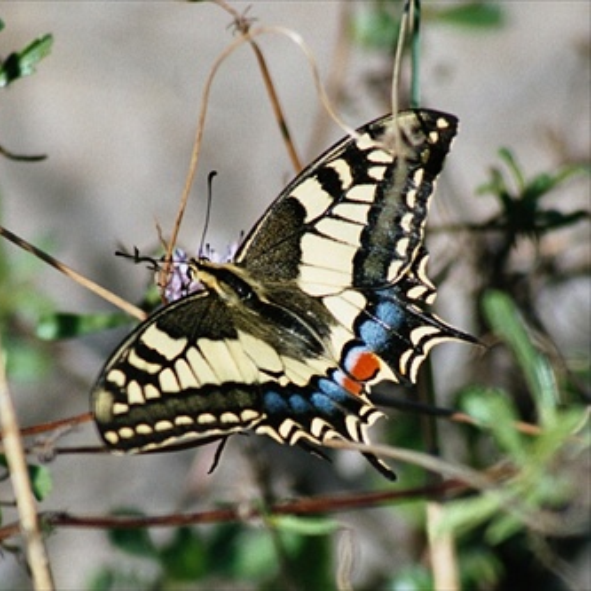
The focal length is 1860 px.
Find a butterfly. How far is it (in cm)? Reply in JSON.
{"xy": [295, 307], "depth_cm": 33.0}
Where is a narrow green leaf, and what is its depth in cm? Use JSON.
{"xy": [77, 325], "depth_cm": 33.7}
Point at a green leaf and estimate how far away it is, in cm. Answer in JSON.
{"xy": [2, 73], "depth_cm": 30.3}
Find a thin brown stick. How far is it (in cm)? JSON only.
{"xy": [2, 391], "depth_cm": 26.4}
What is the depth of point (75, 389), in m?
0.445
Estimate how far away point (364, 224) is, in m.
0.322
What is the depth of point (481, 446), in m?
0.399
